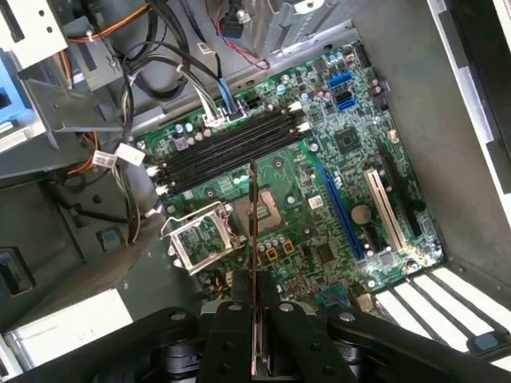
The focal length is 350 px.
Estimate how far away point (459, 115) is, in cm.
24.8
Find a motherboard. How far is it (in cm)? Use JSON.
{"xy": [346, 225], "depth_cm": 34.8}
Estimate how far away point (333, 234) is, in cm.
36.0
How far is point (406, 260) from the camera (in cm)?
36.2
